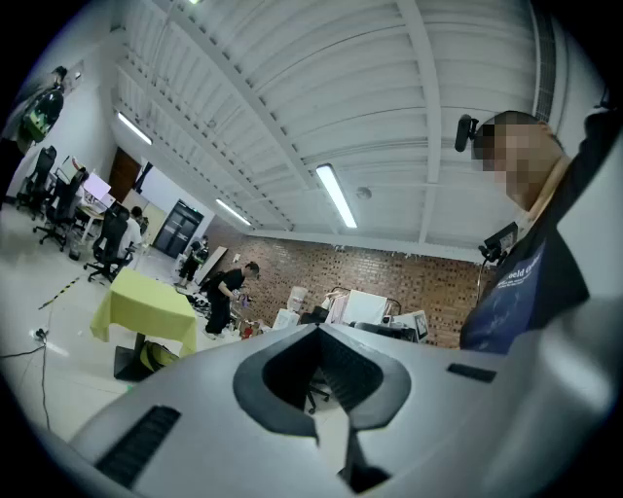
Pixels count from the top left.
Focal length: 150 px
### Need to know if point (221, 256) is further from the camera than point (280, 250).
Yes.

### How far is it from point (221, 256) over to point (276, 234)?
About 2.96 m apart.

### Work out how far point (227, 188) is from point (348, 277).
approx 3.82 m

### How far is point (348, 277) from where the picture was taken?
Its depth is about 2.72 m.

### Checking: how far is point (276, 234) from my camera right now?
Its depth is about 4.34 m.

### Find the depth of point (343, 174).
Depth: 2.03 m.

